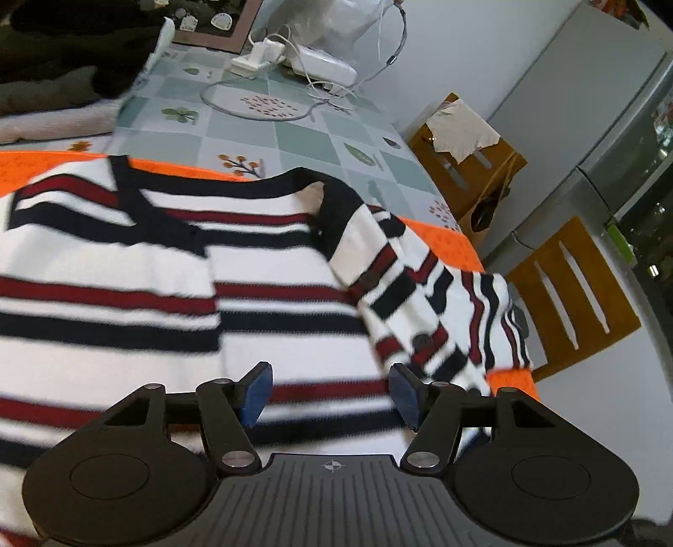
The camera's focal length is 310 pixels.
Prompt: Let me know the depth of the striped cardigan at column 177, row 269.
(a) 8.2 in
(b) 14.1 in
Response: a

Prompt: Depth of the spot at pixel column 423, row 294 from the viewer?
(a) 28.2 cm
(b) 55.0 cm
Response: a

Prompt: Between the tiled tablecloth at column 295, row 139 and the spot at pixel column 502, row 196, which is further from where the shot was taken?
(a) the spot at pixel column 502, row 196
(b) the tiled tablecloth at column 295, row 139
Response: a

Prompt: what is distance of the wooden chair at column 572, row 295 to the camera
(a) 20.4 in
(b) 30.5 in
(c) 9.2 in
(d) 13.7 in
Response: b

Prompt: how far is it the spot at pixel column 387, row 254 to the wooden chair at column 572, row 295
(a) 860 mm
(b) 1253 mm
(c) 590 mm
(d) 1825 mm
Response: a

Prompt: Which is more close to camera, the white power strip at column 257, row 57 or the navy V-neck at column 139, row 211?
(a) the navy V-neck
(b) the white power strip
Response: a

